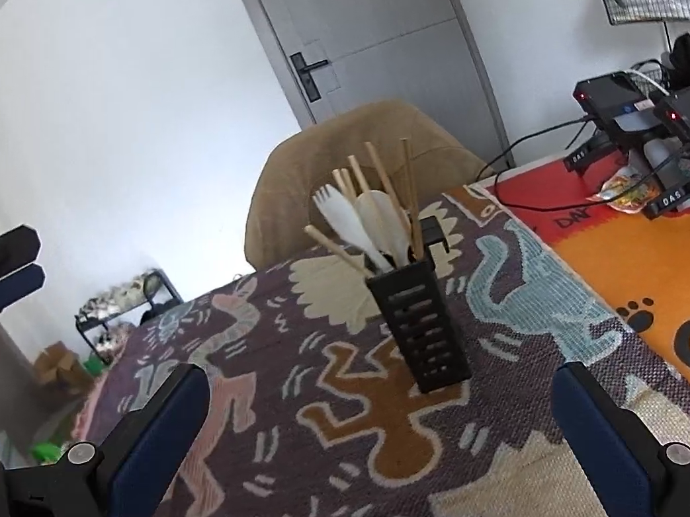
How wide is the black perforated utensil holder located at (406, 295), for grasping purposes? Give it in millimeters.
43
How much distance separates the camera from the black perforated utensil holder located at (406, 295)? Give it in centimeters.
27.8
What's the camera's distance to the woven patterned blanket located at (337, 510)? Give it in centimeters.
24.9
